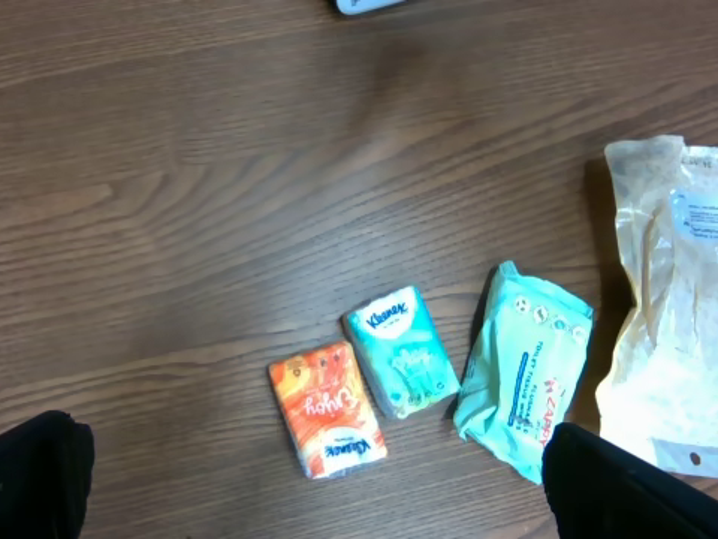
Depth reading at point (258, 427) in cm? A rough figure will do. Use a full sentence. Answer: The distance between the camera and point (258, 427) comes out to 31 centimeters.
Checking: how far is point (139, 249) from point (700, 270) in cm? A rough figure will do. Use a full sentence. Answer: Measured in 3D, the distance from point (139, 249) to point (700, 270) is 38 centimeters.
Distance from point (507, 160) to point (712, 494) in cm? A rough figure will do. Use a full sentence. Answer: The distance from point (712, 494) to point (507, 160) is 27 centimeters.
